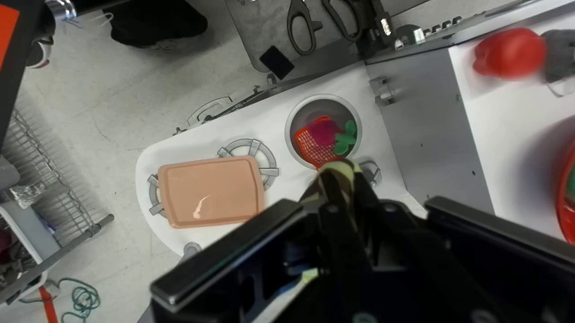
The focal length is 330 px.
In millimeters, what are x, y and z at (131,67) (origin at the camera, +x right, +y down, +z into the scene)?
(-541, -328, 1150)

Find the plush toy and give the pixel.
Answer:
(344, 167)

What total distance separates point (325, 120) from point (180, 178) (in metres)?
0.342

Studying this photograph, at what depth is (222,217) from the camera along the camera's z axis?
0.739 meters

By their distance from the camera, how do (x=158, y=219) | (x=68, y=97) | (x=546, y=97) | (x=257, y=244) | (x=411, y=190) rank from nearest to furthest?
(x=257, y=244)
(x=546, y=97)
(x=411, y=190)
(x=158, y=219)
(x=68, y=97)

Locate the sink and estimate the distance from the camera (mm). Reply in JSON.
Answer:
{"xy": [328, 106], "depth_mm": 697}

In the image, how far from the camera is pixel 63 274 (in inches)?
54.37

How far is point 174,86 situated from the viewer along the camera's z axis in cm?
115.6

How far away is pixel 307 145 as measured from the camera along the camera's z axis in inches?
28.57

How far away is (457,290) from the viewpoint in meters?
0.077

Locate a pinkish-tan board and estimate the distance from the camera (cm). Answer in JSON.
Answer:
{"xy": [210, 190], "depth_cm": 72.5}

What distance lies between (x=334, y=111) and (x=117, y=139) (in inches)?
35.39

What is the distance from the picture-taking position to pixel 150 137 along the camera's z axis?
1.211 metres

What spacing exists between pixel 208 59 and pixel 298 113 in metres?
0.567

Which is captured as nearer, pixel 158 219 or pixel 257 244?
pixel 257 244

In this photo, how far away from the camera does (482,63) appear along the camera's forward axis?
0.279m

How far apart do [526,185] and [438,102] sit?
118 millimetres

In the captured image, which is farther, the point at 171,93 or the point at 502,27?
the point at 171,93

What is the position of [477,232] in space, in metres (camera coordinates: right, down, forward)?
(0.062, 0.023, 0.108)

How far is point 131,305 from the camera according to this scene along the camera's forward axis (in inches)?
54.92
